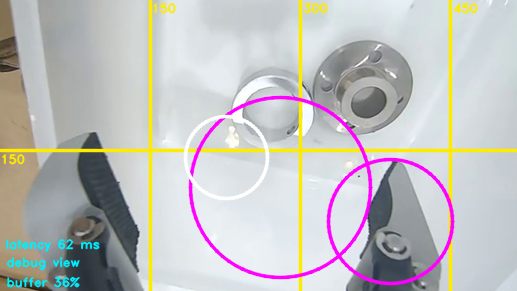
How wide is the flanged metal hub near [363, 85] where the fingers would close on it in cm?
5
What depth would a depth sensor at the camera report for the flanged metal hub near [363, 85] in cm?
16
